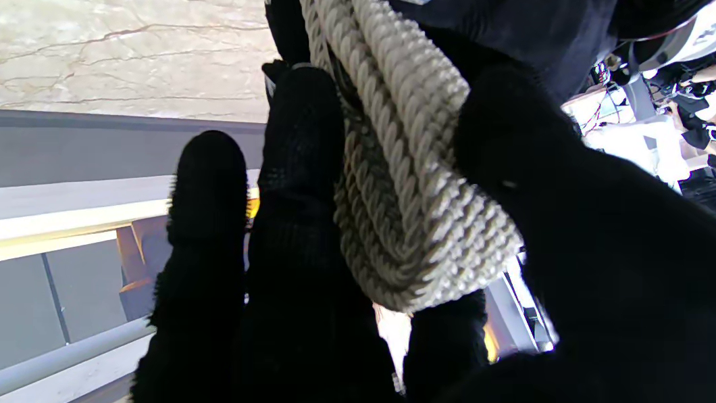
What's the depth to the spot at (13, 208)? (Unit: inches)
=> 12.6 inches
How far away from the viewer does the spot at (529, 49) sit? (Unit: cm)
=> 11.8 centimeters
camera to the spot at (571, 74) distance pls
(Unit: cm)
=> 13.2 centimeters
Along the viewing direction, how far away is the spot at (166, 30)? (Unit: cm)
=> 31.4 centimeters
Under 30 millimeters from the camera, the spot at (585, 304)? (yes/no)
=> no
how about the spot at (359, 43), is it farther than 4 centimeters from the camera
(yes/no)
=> yes
